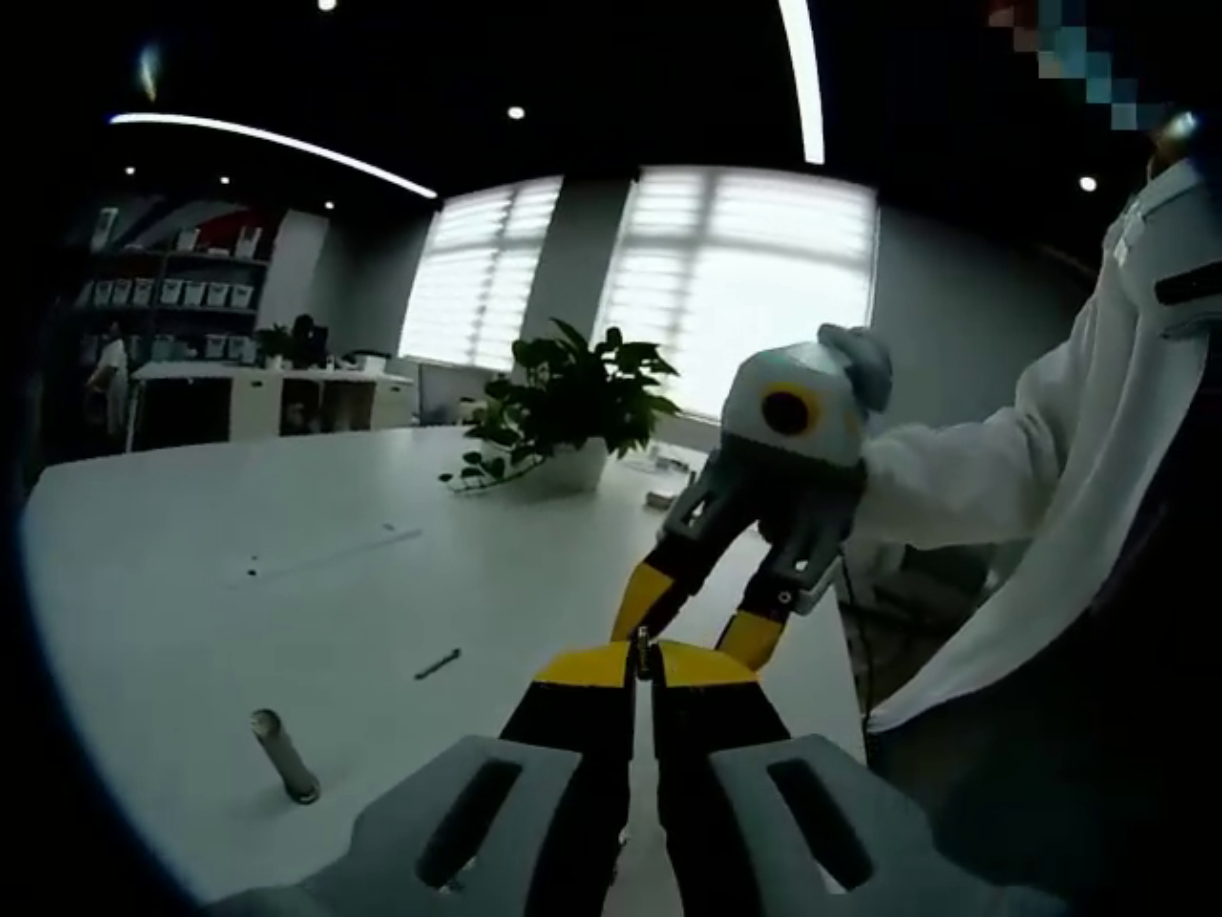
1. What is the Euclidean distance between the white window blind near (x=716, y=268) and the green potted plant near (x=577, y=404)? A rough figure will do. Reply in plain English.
approx 204 cm
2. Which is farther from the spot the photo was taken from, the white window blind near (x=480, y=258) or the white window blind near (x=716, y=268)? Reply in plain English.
I'd go with the white window blind near (x=480, y=258).
